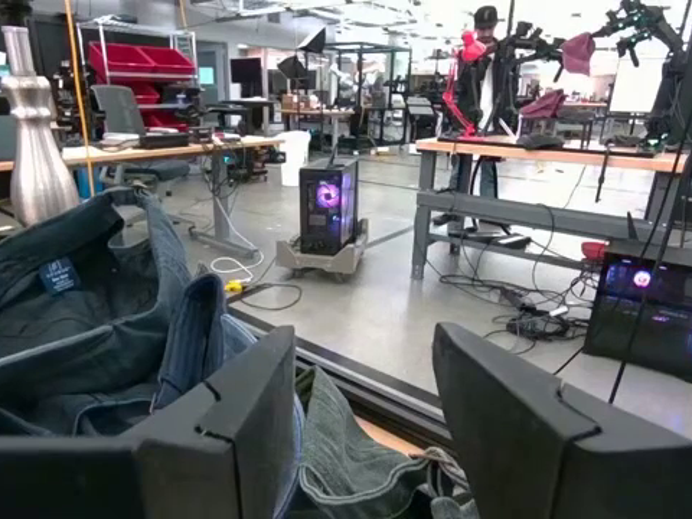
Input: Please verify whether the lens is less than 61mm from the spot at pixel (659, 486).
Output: yes
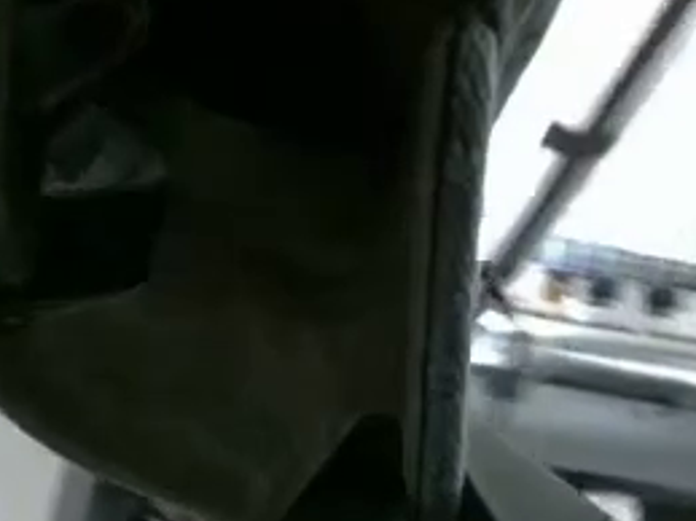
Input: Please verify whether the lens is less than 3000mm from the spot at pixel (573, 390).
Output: no
